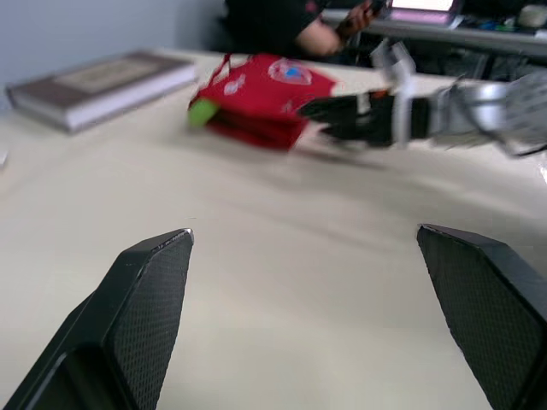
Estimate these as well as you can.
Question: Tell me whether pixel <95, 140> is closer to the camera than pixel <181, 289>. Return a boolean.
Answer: false

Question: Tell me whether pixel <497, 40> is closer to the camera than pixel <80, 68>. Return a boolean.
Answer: false

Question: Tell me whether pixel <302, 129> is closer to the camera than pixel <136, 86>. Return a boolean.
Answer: true

